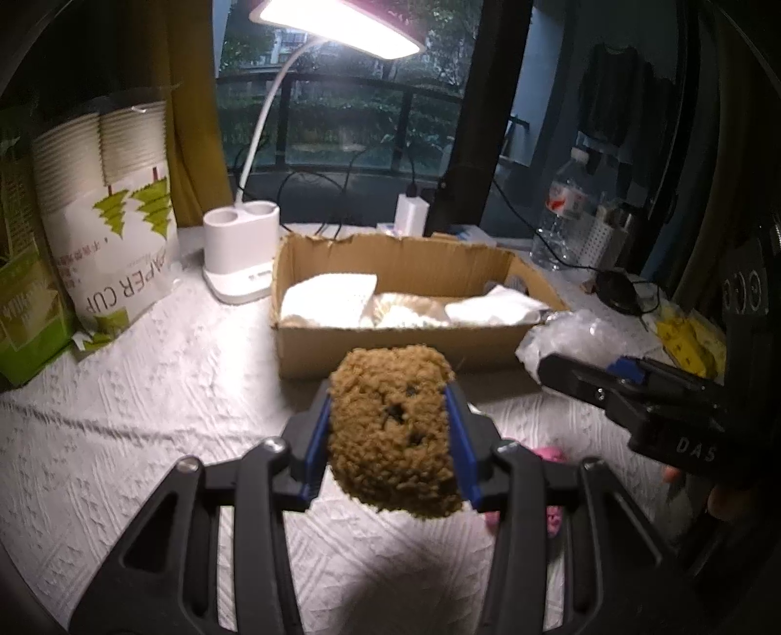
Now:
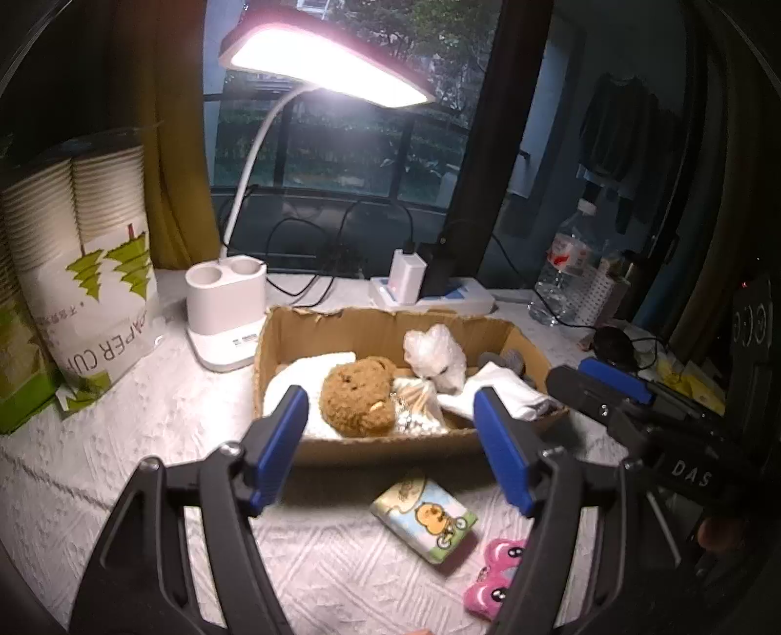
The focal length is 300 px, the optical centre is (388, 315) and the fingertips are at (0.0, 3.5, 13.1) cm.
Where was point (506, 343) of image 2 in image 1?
[509, 272]
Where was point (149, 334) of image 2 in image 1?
[167, 276]
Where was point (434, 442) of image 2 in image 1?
[444, 336]
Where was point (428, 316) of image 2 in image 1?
[432, 242]
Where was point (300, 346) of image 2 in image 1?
[314, 269]
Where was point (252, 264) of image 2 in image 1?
[265, 208]
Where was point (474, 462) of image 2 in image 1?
[485, 376]
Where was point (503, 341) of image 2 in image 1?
[506, 271]
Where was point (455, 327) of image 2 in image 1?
[458, 253]
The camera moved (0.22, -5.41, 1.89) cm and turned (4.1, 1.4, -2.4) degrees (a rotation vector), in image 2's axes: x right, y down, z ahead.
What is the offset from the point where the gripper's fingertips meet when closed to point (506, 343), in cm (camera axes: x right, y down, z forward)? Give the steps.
Match in image 1: (509, 272)
Lens distortion: too large to triangulate
Depth ≈ 32.9 cm
Right of the camera ≈ 13.8 cm
Down from the camera ≈ 3.3 cm
From the fingertips = (right, down, depth) − fingertips = (13.8, 3.3, 32.9) − (0.0, 3.5, 13.1) = (13.8, -0.2, 19.8) cm
Would closing now pinch that exact spot? no
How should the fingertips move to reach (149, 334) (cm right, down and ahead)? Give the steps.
Match in image 1: (167, 276)
Lens distortion: too large to triangulate
Depth ≈ 23.3 cm
Right of the camera ≈ -24.4 cm
Down from the camera ≈ 2.0 cm
From the fingertips = (right, down, depth) − fingertips = (-24.4, 2.0, 23.3) − (0.0, 3.5, 13.1) = (-24.4, -1.5, 10.2) cm
Would closing now pinch that exact spot? no
